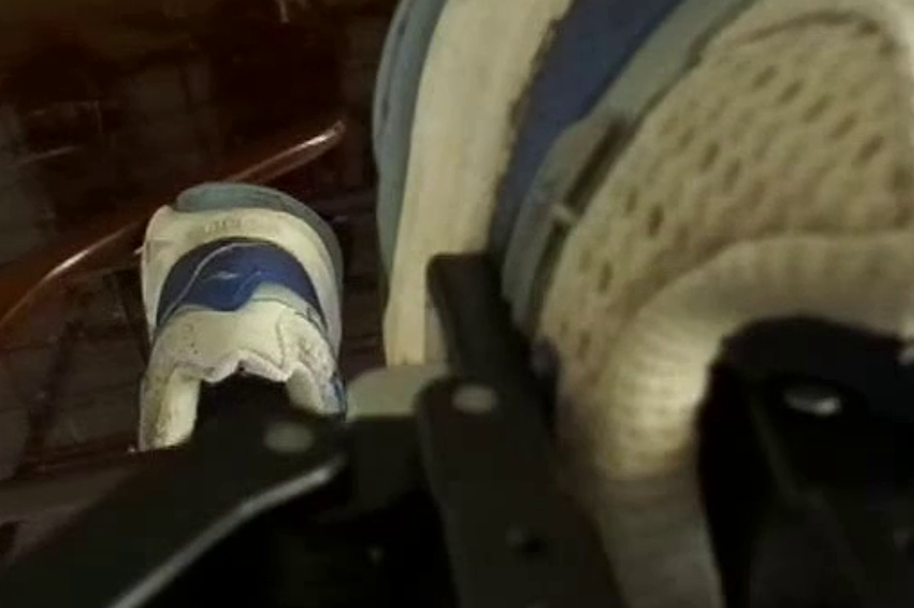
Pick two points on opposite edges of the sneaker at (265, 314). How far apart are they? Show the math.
True span ≈ 7.7 cm
Opposite edges: (148, 316), (339, 313)
Apparent span = sqrt((339 - 148)^2 + (316 - 313)^2) = 191 px
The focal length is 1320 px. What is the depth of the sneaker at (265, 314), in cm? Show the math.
Depth = focal length * true span / apparent span = 1320 * 7.7 / 191 = 53.2 cm
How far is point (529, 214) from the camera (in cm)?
13.7
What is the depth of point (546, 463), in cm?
11.2
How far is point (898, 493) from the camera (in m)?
0.107
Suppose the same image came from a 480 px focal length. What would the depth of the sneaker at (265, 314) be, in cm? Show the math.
Depth = focal length * true span / apparent span = 480 * 7.7 / 191 = 19.4 cm
